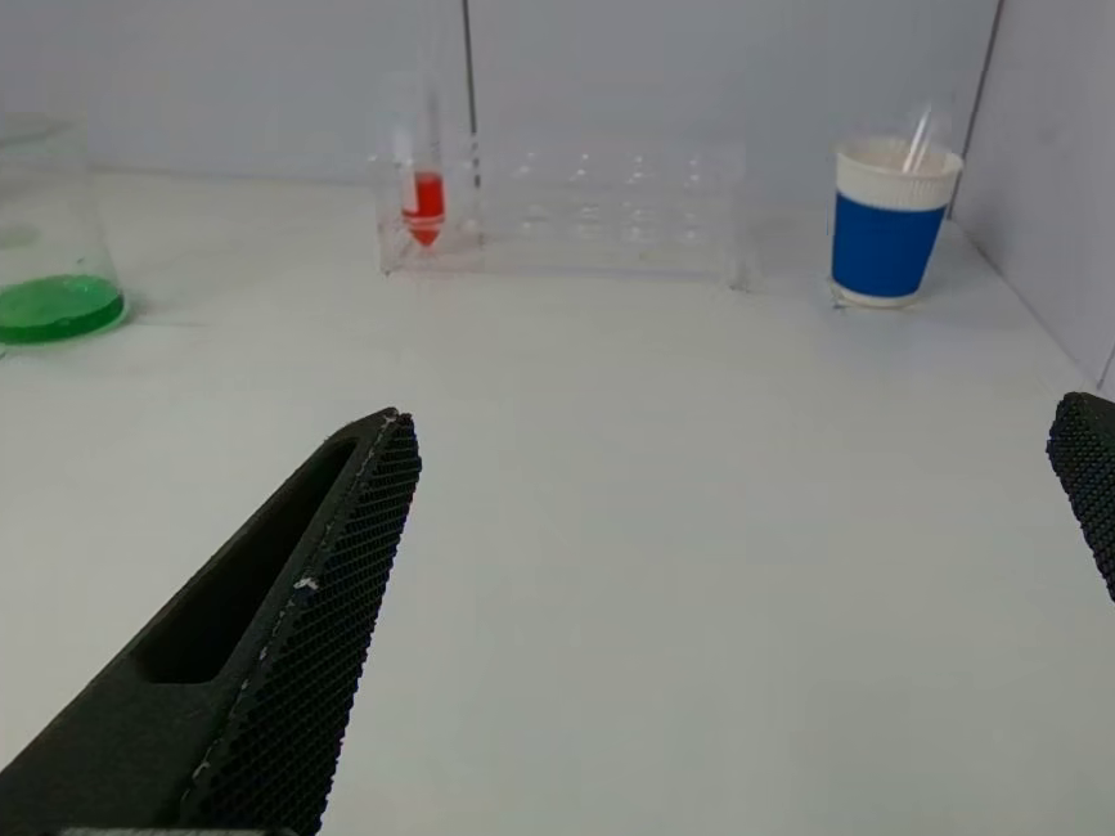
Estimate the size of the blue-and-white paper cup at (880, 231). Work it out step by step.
Physical size ~ 11.0 cm
Endpoints: (862, 305), (904, 141)
Size in pixels = sqrt((904 - 862)**2 + (305 - 141)**2) = 169 px
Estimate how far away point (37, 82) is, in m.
0.645
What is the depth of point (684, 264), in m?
0.563
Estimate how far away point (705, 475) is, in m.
0.381
